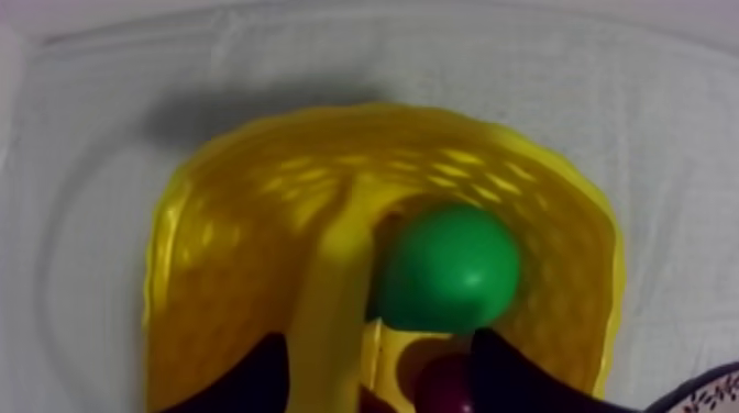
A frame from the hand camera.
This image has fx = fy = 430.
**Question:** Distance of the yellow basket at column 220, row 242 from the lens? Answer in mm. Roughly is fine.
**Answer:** Around 204 mm

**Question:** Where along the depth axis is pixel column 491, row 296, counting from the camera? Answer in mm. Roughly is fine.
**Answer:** Around 205 mm

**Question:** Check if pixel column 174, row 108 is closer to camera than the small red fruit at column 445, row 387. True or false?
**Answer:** False

